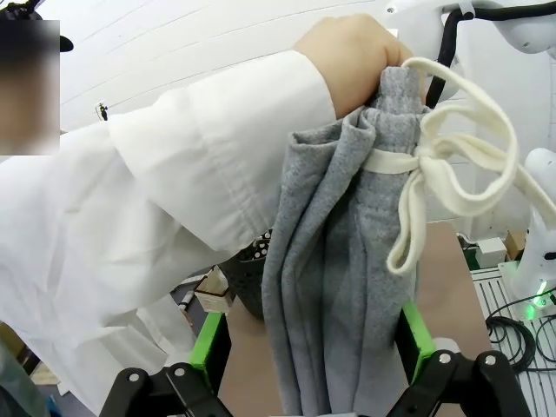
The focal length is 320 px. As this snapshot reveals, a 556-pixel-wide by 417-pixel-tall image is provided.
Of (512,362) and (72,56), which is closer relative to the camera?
(512,362)

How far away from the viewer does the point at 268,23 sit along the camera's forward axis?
1.414 metres

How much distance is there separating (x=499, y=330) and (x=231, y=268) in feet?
2.232

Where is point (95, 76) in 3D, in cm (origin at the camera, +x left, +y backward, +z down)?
(124.1, -174.7, -93.1)

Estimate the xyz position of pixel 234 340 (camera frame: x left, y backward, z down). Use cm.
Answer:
(9.3, -64.7, 27.9)

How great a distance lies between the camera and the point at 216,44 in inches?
59.76

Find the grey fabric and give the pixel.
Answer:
(343, 261)

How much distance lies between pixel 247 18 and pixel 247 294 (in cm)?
142.1

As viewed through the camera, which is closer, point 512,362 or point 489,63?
point 512,362

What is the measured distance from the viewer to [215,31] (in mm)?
1485

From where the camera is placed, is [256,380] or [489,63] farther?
[489,63]

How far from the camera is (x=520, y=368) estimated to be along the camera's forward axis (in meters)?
0.507

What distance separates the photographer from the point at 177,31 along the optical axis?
4.970ft

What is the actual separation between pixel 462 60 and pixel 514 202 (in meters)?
0.897

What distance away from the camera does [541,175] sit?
20.72 inches

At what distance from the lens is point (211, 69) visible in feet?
5.224

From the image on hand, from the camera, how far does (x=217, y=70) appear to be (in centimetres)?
159.1

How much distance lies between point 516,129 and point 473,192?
17.86 inches
